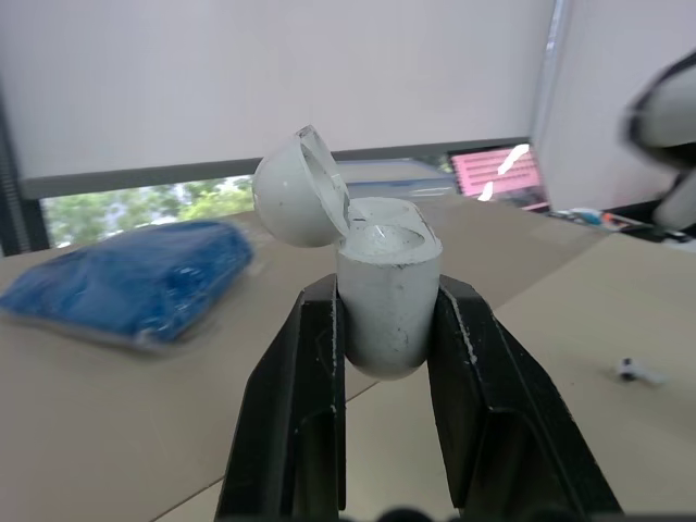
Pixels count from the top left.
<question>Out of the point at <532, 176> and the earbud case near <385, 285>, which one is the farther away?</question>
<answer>the point at <532, 176></answer>
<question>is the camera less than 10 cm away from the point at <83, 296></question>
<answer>no</answer>
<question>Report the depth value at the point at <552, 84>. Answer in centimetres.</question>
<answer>approx. 115.8 cm</answer>
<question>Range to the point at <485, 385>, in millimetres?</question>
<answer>approx. 62 mm</answer>
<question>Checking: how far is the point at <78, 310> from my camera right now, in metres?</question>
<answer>approx. 0.297 m</answer>
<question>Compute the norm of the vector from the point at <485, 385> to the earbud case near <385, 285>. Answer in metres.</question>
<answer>approx. 0.023 m</answer>
